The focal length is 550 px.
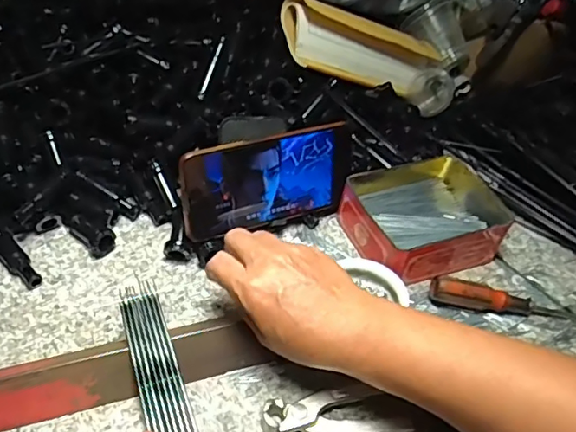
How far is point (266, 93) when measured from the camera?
0.553 meters

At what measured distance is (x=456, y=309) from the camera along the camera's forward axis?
47.3cm

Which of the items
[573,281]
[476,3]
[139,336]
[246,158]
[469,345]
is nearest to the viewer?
[469,345]

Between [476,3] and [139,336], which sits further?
[476,3]

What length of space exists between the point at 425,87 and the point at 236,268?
0.435 metres

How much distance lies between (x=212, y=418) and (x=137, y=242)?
187 millimetres

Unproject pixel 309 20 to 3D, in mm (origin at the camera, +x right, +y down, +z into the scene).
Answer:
(19, -200, 593)

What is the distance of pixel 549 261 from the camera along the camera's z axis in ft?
1.745

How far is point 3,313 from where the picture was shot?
1.357 feet

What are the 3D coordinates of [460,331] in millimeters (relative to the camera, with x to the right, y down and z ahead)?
(102, 70, 337)

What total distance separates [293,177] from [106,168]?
0.181 meters

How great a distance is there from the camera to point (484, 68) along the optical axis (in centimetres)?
73.3

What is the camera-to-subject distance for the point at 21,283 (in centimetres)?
43.7

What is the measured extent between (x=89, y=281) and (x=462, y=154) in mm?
407

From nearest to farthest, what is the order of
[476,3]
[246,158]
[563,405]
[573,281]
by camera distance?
[563,405]
[246,158]
[573,281]
[476,3]

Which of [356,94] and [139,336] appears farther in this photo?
[356,94]

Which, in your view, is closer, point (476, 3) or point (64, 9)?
point (64, 9)

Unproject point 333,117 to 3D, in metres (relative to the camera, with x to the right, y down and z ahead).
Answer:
(0.043, -0.097, 0.572)

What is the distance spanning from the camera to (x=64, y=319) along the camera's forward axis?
1.370ft

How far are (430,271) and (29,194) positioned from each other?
1.206 ft

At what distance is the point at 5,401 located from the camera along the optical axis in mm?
345

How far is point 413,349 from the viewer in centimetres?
33.2

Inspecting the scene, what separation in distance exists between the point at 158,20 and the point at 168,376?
36.2cm
